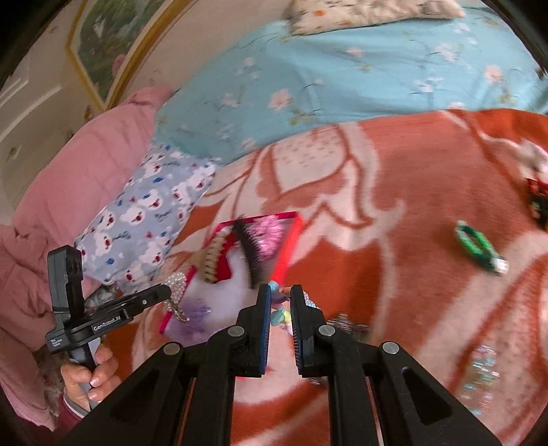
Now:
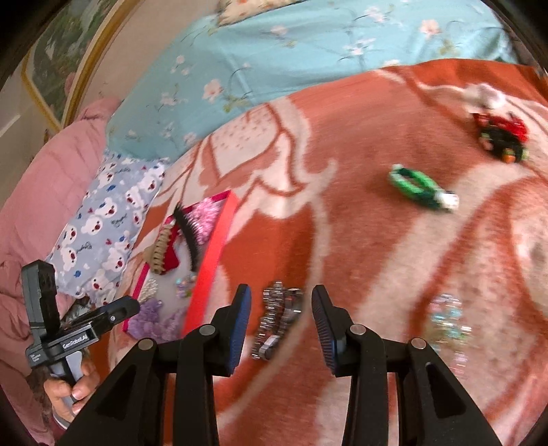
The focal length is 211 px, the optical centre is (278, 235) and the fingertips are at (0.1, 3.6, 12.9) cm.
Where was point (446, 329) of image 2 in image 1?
[481, 373]
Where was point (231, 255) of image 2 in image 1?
[295, 279]
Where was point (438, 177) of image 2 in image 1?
[494, 239]
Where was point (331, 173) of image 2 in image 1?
[399, 214]
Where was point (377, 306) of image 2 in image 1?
[433, 349]
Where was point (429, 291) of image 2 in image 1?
[474, 341]
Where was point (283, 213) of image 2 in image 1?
[350, 245]
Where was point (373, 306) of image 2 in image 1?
[430, 349]
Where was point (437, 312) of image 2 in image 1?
[477, 359]
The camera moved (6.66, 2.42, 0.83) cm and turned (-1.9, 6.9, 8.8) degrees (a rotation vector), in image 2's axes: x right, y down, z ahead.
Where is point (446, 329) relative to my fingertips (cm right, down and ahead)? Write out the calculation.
Match in image 1: (481, 373)
Lens distortion: too large to triangulate
Estimated depth ≈ 10.3 cm
Right of the camera ≈ 12.0 cm
Down from the camera ≈ 6.7 cm
From the fingertips = (right, down, depth) - fingertips = (12.0, 6.7, 10.3) - (0.1, 3.6, 12.9) = (11.9, 3.1, -2.6) cm
Between the fingers? no
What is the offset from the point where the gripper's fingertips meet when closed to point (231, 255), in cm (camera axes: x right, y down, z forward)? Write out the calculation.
Match in image 1: (295, 279)
Lens distortion: small
Corrected for the turn = (295, 279) rotated by (1.9, -6.9, -8.8) degrees = (276, 270)
Shift in x = 276 - 231 = 45 px
Pixels from centre = 276 - 278 = -2 px
Depth = (focal length × move right - pixels from centre × move ahead) / shift = (211 × 6.66 - (-2) × 0.83) / 45 = (1405.26 - (-1.66)) / 45 = 1406.92 / 45 = 31.3 cm
Right of the camera ≈ -7.1 cm
Down from the camera ≈ 3.1 cm
From the fingertips = (right, down, depth) - fingertips = (-7.1, 3.1, 31.3) - (0.1, 3.6, 12.9) = (-7.2, -0.5, 18.4) cm
Between the fingers? no
